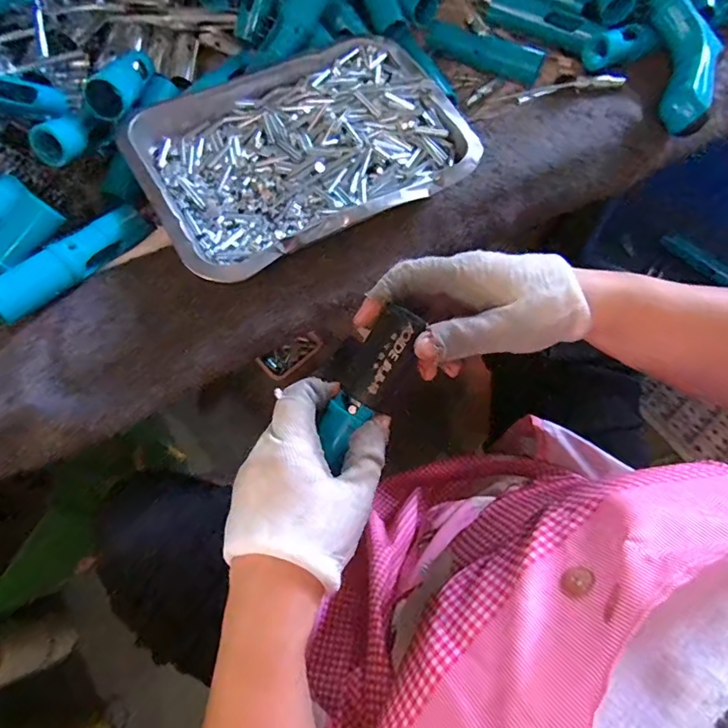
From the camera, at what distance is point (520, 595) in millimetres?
237

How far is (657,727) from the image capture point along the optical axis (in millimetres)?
171

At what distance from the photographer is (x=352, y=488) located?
254 mm

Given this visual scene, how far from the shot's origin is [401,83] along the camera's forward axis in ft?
1.338

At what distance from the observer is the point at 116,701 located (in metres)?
0.773

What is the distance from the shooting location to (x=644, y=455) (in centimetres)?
70.2

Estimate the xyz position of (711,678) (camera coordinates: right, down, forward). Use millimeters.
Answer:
(128, 116, 174)

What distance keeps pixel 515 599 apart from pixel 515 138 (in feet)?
1.282

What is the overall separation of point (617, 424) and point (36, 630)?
3.167 ft

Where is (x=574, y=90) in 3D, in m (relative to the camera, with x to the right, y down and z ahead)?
(0.207, -0.268, 0.463)

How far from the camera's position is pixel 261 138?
15.42 inches

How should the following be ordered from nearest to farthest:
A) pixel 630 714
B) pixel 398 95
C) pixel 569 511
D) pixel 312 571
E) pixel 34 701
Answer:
pixel 630 714 < pixel 312 571 < pixel 569 511 < pixel 398 95 < pixel 34 701

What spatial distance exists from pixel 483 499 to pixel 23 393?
41.1cm

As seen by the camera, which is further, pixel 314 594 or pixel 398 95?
pixel 398 95

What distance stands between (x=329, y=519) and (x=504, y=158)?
356 mm

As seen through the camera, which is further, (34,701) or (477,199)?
(34,701)

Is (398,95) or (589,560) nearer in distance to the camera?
(589,560)

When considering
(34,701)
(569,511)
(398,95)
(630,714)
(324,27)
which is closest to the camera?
(630,714)

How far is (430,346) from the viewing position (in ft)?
0.880

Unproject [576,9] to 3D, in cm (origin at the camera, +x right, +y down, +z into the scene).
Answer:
(21.6, -36.0, 48.0)

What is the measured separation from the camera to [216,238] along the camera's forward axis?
35.9 centimetres

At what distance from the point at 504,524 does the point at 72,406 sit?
351 millimetres

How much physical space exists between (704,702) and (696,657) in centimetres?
1.6
